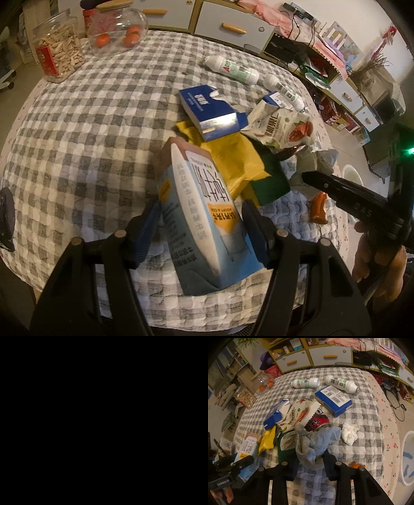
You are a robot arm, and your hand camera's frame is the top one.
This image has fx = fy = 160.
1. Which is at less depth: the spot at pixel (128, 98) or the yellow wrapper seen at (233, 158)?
the yellow wrapper seen at (233, 158)
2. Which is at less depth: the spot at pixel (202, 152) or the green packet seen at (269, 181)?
the spot at pixel (202, 152)
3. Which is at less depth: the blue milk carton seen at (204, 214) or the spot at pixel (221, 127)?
the blue milk carton seen at (204, 214)
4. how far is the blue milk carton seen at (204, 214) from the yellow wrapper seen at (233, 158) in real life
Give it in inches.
3.4 in
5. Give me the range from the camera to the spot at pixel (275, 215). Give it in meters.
0.196 m
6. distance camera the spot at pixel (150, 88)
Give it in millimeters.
228 mm
